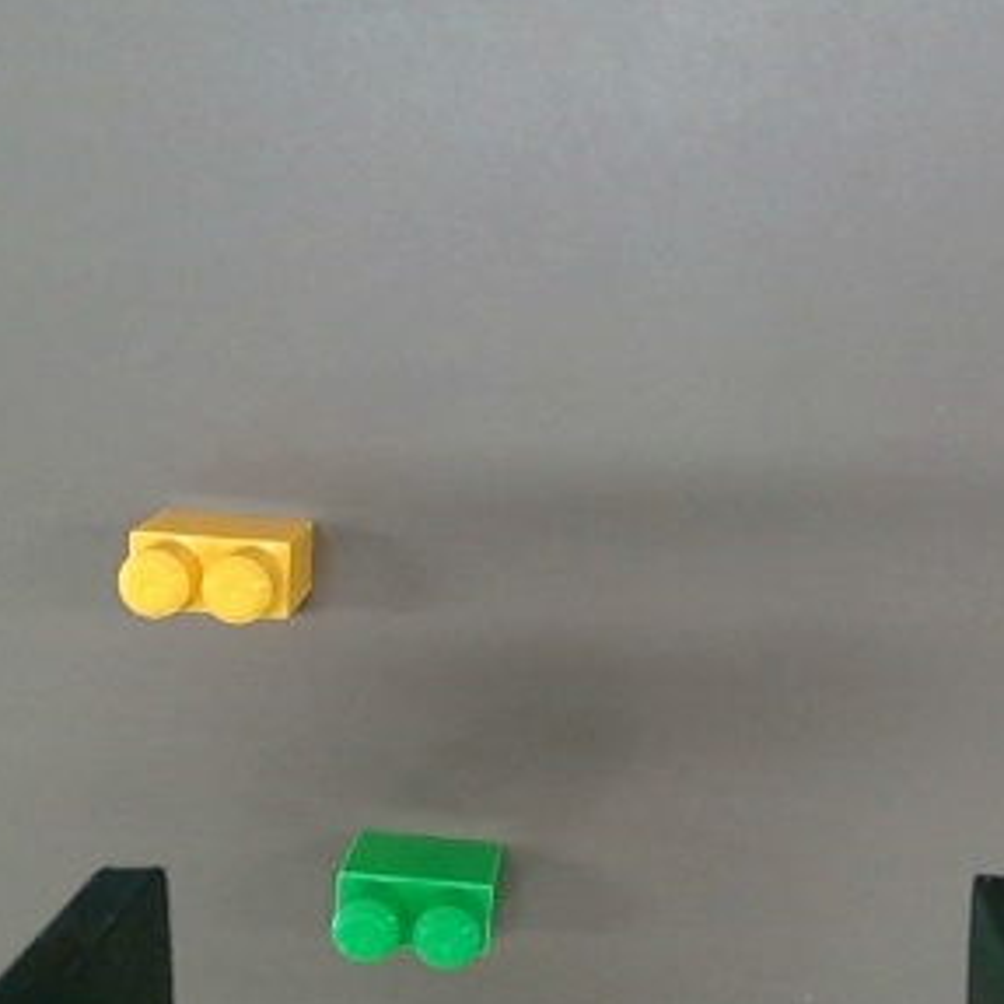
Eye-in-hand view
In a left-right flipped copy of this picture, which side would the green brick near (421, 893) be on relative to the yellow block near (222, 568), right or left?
left
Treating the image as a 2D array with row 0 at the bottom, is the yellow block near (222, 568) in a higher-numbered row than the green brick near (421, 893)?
yes
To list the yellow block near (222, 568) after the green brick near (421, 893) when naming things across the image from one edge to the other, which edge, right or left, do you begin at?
right
